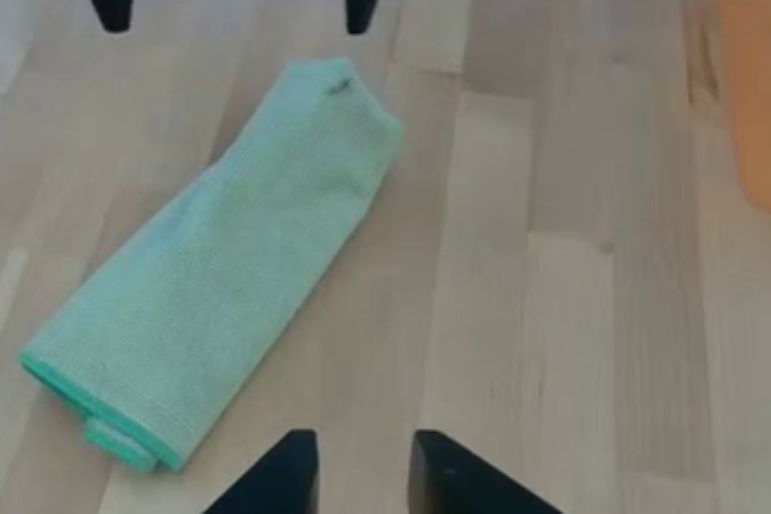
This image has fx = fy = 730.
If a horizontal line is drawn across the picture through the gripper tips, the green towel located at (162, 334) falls above it.
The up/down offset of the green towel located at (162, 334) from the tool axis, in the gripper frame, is 6 centimeters down.
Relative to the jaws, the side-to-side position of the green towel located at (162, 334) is 8 centimeters to the left.
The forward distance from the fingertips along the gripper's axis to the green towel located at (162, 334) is 24 centimeters.
